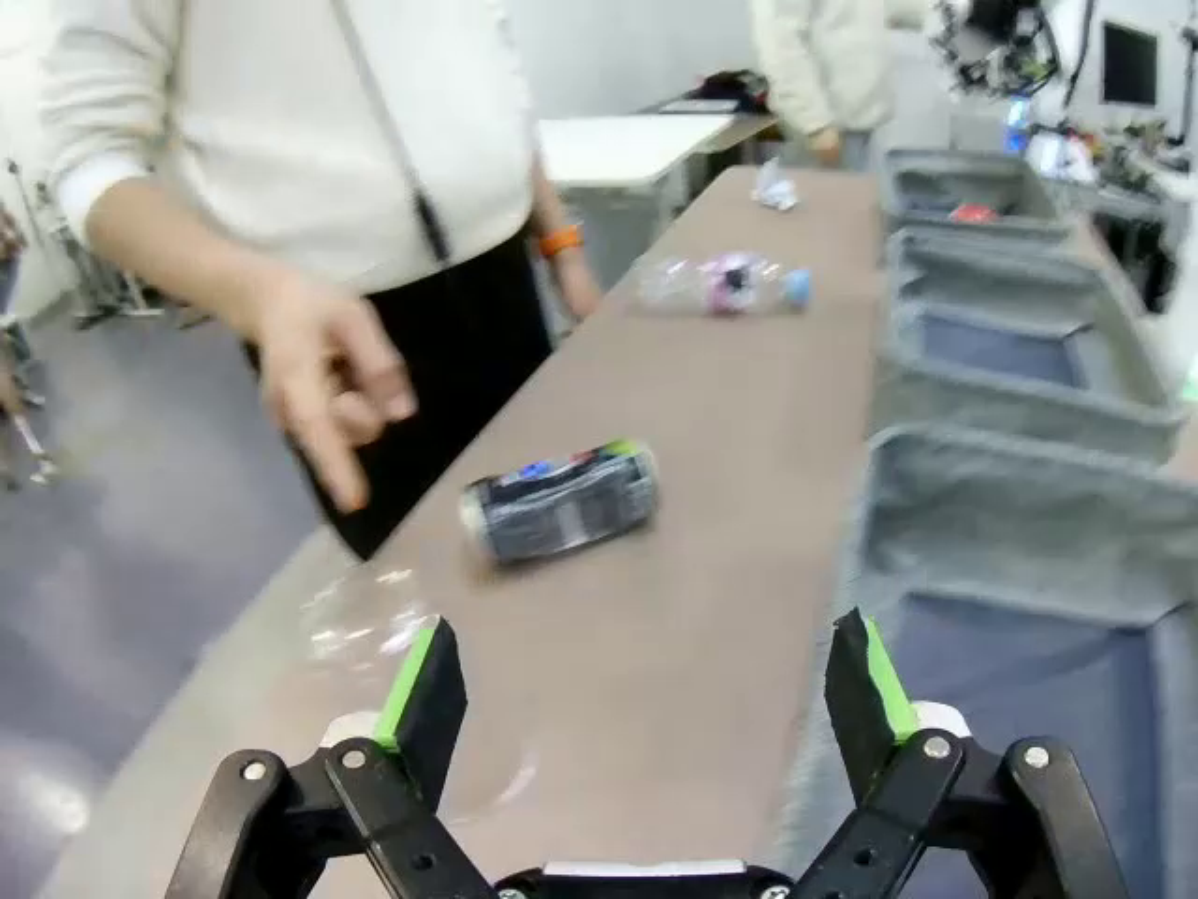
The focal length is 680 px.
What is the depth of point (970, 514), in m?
0.339
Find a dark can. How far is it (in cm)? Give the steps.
Location: (564, 504)
Edge pixels: (466, 532), (655, 478)
Apparent size = √((655 - 466)² + (532 - 478)²) = 197 px
Physical size ≈ 11.5 cm
Depth = focal length · physical size / apparent size = 680 · 11.5 / 197 = 39.7 cm
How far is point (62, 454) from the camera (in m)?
2.347
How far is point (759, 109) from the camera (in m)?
2.434
